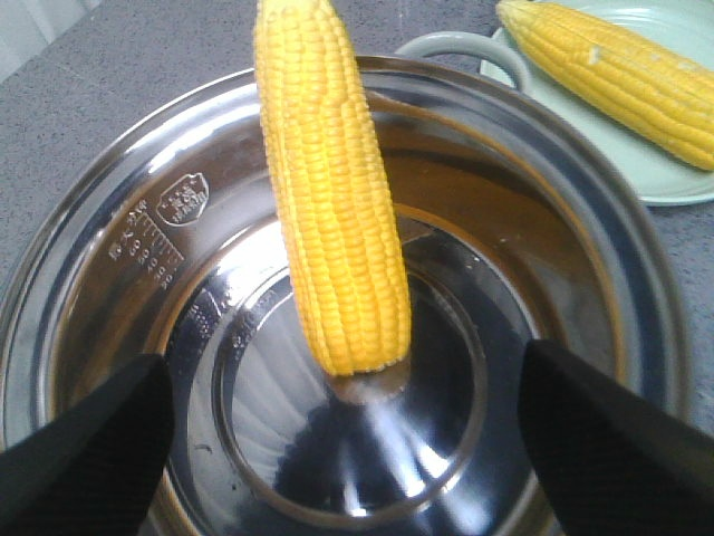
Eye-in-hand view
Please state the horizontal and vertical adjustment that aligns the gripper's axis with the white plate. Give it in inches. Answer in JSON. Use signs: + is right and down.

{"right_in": 9, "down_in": -3}

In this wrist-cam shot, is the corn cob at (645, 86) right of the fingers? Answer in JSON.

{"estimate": true}

